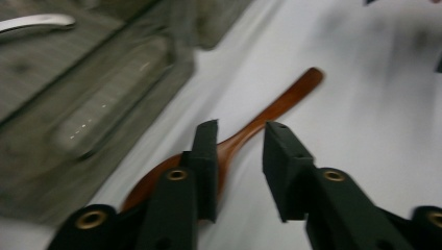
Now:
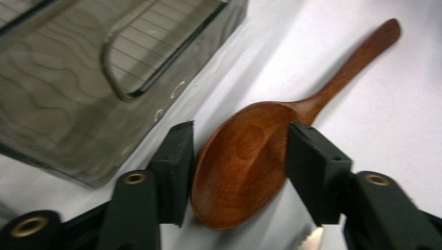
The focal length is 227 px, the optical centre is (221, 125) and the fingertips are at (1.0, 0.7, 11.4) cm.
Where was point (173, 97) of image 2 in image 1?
[129, 147]
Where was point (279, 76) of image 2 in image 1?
[222, 119]
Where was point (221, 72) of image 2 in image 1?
[173, 120]
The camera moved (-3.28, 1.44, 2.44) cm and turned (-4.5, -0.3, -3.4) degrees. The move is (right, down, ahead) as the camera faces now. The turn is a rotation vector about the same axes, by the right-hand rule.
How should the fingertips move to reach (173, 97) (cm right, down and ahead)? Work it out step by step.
Match in image 1: (129, 147)
Lens distortion: small
Without the rotation = (129, 147) rotated by (4.5, 0.3, 3.4) degrees = (130, 124)
Shift in x = 130 - 173 = -43 px
Pixels from centre = 130 - 221 = -91 px
Depth = (focal length · move right - pixels from centre · move ahead) / shift = (227 · (-3.28) - (-91) · 2.44) / (-43) = (-744.56 - (-222.04)) / (-43) = -522.52 / (-43) = 12.2 cm
Right of the camera = (x - centre x) · depth / focal length = (173 - 221) · 12.2 / 227 = -2.6 cm
Down from the camera = (y - centre y) · depth / focal length = (97 - 125) · 12.2 / 227 = -1.5 cm
From the fingertips = (right, down, depth) - fingertips = (-2.6, -1.5, 12.2) - (1.0, 0.7, 11.4) = (-3.6, -2.2, 0.8) cm
Between the fingers? no
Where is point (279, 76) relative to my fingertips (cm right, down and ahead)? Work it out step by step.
Match in image 1: (222, 119)
Lens distortion: small
Without the rotation = (222, 119) rotated by (4.5, 0.3, 3.4) degrees = (224, 101)
Shift in x = 224 - 279 = -55 px
Pixels from centre = 224 - 221 = 3 px
Depth = (focal length · move right - pixels from centre · move ahead) / shift = (227 · (-3.28) - 3 · 2.44) / (-55) = (-744.56 - 7.32) / (-55) = -751.88 / (-55) = 13.7 cm
Right of the camera = (x - centre x) · depth / focal length = (279 - 221) · 13.7 / 227 = 3.5 cm
Down from the camera = (y - centre y) · depth / focal length = (76 - 125) · 13.7 / 227 = -3.0 cm
From the fingertips = (right, down, depth) - fingertips = (3.5, -3.0, 13.7) - (1.0, 0.7, 11.4) = (2.5, -3.7, 2.3) cm
Between the fingers? no
